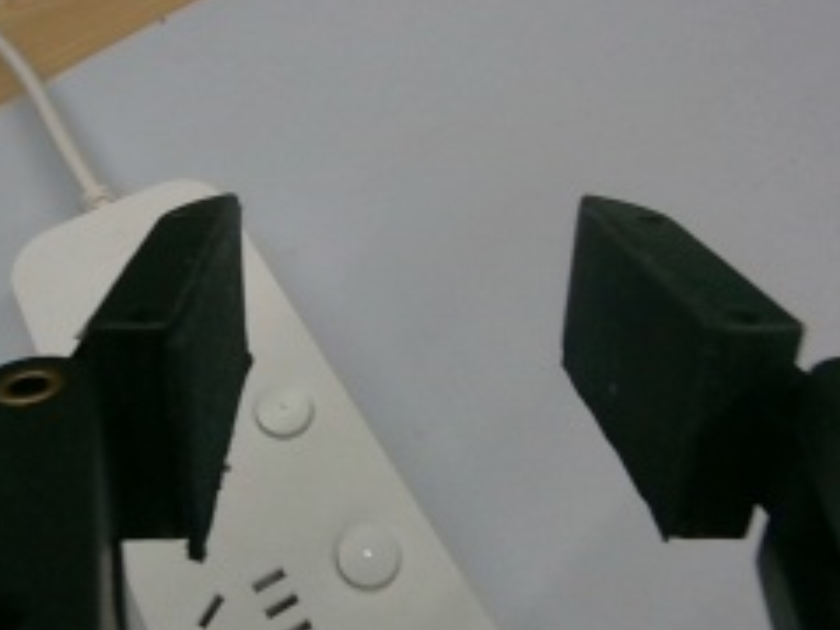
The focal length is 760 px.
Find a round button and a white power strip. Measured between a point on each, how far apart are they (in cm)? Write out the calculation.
Round button: pixel (365, 544), depth ≈ 17.3 cm
White power strip: pixel (323, 617), depth ≈ 16.7 cm
Difference across the image ≈ 1.7 cm
Depth difference = 17.3 - 16.7 = 0.6 cm
Straight-line distance = √(difference across the image² + depth difference²) = √(1.7² + 0.6²) = 1.8 cm
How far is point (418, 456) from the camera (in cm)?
22.4
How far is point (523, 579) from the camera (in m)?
0.20
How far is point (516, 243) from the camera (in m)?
0.27
